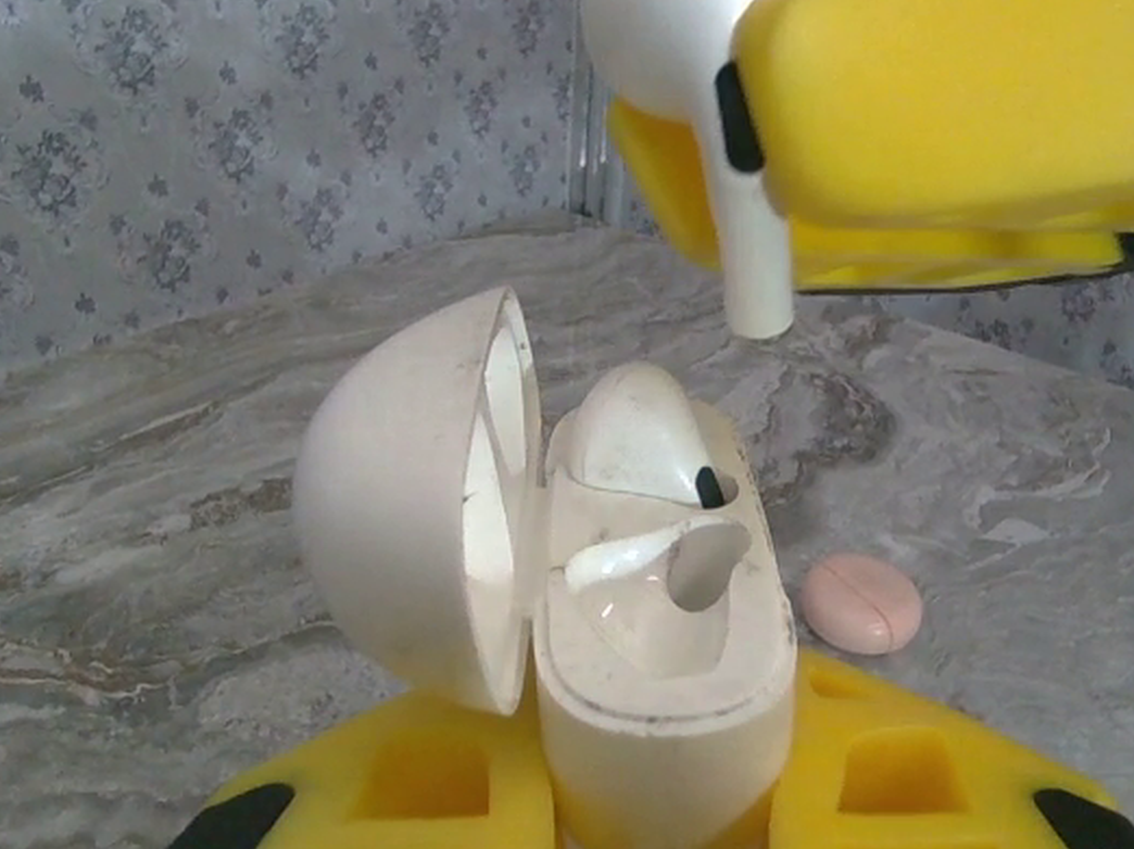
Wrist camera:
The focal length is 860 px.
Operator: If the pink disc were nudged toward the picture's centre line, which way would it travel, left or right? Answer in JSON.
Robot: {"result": "left"}
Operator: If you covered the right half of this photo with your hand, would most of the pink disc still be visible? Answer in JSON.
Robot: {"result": "no"}
